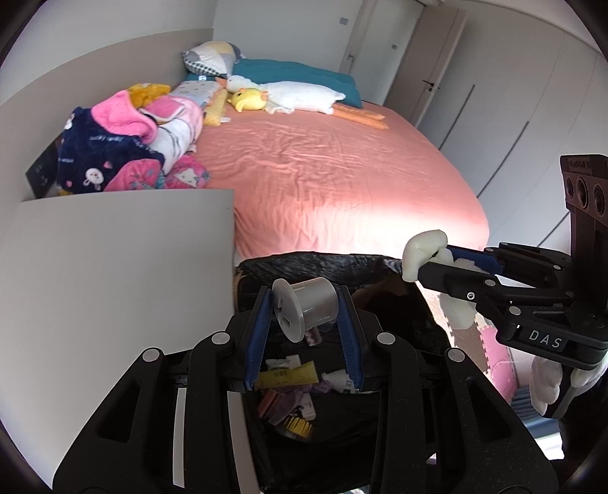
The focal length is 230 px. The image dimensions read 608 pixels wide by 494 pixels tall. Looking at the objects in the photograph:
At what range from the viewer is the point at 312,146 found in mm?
1043

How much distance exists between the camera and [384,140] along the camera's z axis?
1320 mm

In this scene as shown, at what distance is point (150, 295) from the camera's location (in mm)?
201

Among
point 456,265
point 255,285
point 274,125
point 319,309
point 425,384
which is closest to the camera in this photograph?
point 425,384

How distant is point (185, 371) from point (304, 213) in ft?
2.47

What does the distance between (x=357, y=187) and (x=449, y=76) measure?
220.1cm

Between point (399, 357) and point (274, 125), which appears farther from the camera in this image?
point (274, 125)

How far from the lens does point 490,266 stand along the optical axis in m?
0.13

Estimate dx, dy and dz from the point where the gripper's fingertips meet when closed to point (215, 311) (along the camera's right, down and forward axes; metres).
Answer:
(-0.089, 0.034, 0.083)

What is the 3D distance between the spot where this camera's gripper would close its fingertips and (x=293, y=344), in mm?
393

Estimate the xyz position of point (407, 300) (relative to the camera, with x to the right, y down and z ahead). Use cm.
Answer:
(19.8, 11.3, 41.3)

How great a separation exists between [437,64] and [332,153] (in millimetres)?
2075

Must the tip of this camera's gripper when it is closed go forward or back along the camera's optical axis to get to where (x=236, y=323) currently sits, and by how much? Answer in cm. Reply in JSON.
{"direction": "back", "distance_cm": 4.2}

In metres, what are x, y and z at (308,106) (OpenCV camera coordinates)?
(0.020, -0.857, 1.303)

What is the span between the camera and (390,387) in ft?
0.18

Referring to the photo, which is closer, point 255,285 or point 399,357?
point 399,357

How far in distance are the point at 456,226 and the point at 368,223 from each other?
0.55m

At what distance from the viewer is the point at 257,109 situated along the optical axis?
117.6 centimetres

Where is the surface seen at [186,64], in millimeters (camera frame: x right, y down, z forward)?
(-812, -1214, 1097)

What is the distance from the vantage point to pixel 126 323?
0.570 feet

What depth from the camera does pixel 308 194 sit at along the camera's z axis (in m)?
0.82

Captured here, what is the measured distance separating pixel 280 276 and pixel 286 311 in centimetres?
28.6

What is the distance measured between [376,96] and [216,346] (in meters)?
4.59

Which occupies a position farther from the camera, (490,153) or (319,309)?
(490,153)

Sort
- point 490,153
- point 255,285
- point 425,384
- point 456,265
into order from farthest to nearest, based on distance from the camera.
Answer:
point 490,153, point 255,285, point 456,265, point 425,384

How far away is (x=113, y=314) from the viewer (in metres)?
0.17

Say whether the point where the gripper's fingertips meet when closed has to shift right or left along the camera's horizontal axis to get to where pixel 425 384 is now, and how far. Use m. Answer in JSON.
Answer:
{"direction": "right", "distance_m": 0.040}
